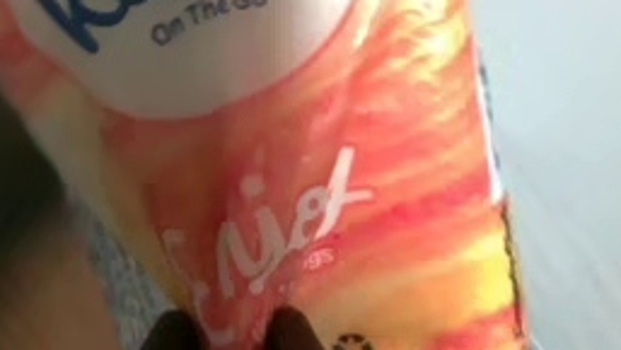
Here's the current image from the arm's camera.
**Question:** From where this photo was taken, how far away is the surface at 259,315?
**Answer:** 0.082 metres

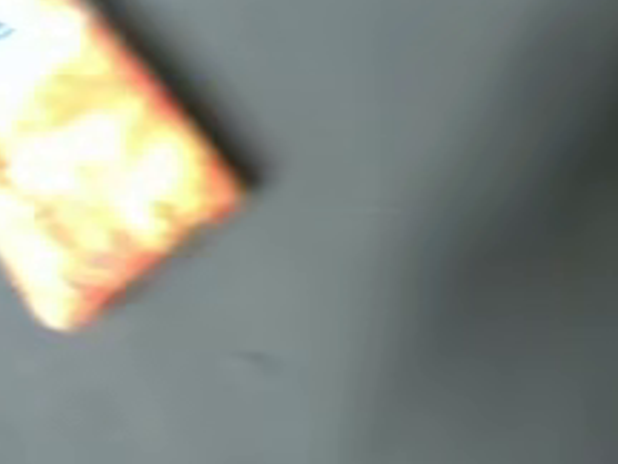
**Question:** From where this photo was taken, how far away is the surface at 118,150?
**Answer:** 0.220 metres

